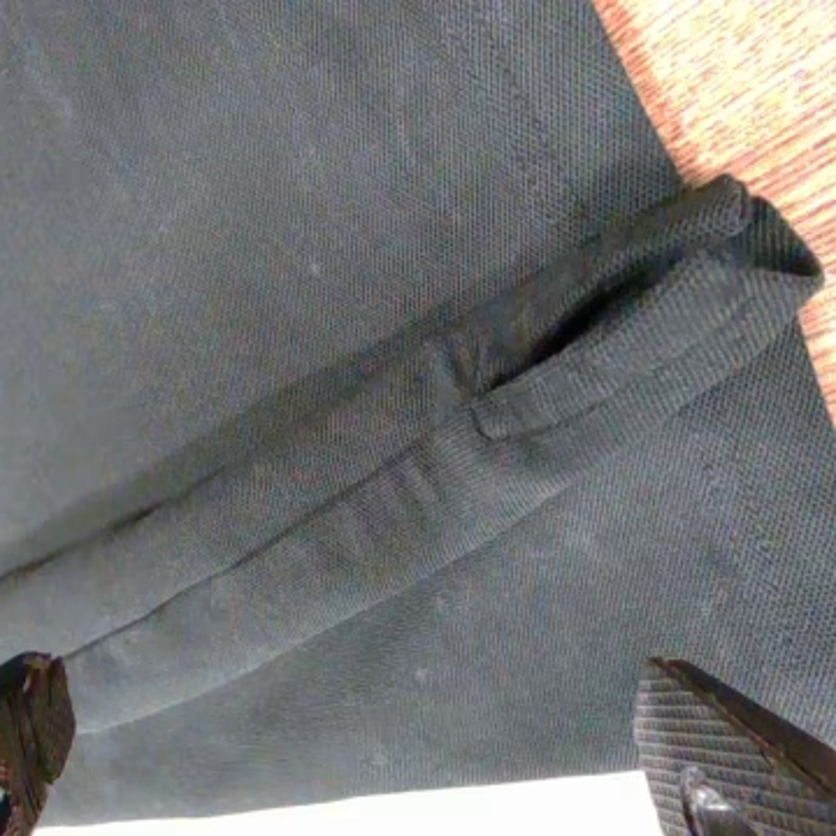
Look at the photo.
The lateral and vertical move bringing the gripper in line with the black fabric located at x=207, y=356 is 3 centimeters to the left and 1 centimeter up.
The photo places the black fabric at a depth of 17 centimeters.
